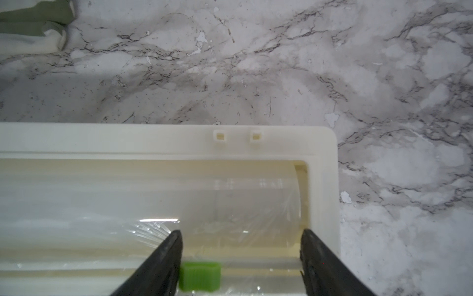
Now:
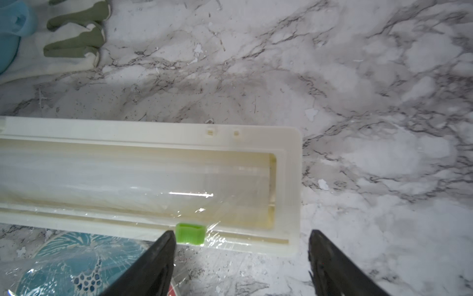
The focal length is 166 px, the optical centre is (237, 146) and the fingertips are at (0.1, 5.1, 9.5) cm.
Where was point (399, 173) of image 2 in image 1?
[420, 183]
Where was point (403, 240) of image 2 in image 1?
[426, 253]
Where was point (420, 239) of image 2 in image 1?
[441, 251]
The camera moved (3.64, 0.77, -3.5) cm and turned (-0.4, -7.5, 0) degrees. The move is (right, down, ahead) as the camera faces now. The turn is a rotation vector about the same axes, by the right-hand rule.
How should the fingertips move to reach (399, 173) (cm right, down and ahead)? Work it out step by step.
Same point in image 1: (420, 183)
Lens distortion: small
Corrected for the turn = (420, 183) rotated by (0.4, 7.5, 0) degrees = (476, 188)
Shift in x = 476 − 399 = 77 px
Pixels from centre = 476 − 237 = 239 px
Depth = (focal length × move right − pixels from centre × move ahead) ÷ shift = (166 × 3.64 − 239 × (-3.5)) ÷ 77 = (604.24 − (-836.5)) ÷ 77 = 1440.74 ÷ 77 = 18.7 cm
Right of the camera ≈ 18.4 cm
Down from the camera ≈ 2.8 cm
Offset = (right, down, depth) − fingertips = (18.4, 2.8, 18.7) − (0.1, 5.1, 9.5) = (18.3, -2.3, 9.2) cm
Would the fingertips close on that exact spot? no
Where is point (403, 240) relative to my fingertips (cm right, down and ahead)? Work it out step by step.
Same point in image 1: (426, 253)
Lens distortion: small
Corrected for the turn = (426, 253) rotated by (0.4, 7.5, 0) degrees = (484, 271)
Shift in x = 484 − 403 = 81 px
Pixels from centre = 484 − 237 = 247 px
Depth = (focal length × move right − pixels from centre × move ahead) ÷ shift = (166 × 3.64 − 247 × (-3.5)) ÷ 81 = (604.24 − (-864.5)) ÷ 81 = 1468.74 ÷ 81 = 18.1 cm
Right of the camera ≈ 18.2 cm
Down from the camera ≈ 9.5 cm
Offset = (right, down, depth) − fingertips = (18.2, 9.5, 18.1) − (0.1, 5.1, 9.5) = (18.1, 4.4, 8.6) cm
Would the fingertips close on that exact spot? no
